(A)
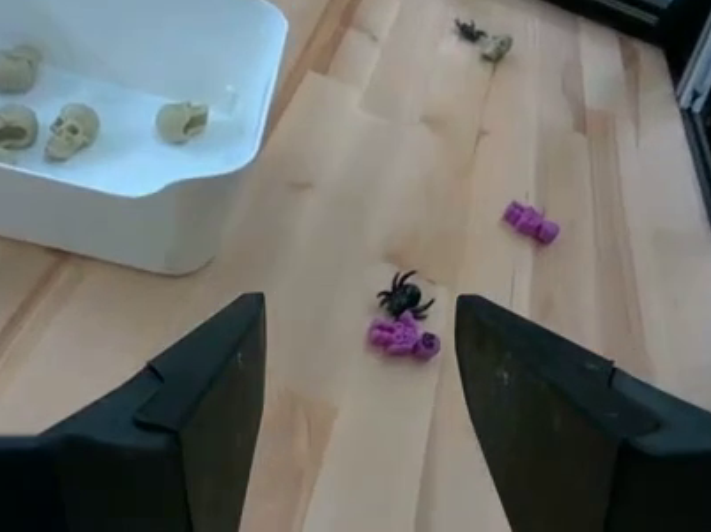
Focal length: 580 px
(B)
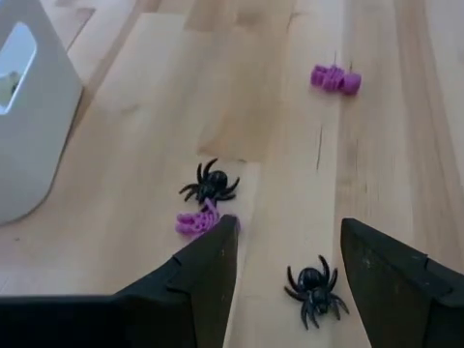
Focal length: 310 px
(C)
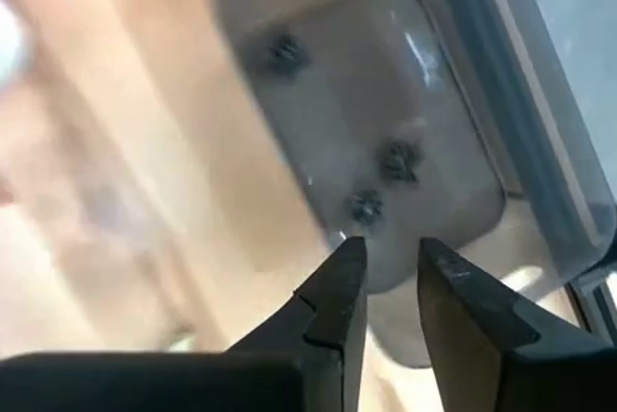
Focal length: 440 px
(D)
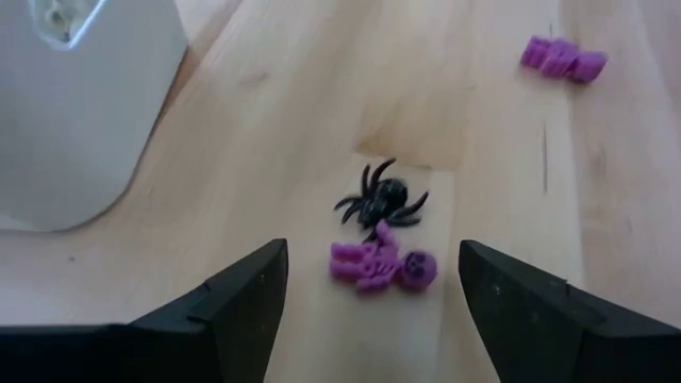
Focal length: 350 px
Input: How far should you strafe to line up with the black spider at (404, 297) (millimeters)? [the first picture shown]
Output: right 37 millimeters
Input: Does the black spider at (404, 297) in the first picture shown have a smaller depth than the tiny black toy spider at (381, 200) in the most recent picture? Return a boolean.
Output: false
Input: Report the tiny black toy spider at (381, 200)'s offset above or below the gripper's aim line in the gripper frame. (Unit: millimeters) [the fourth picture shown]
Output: up 10 millimeters
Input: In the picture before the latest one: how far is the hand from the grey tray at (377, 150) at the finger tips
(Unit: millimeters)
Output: roughly 168 millimeters
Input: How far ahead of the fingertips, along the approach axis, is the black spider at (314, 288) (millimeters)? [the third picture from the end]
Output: roughly 30 millimeters
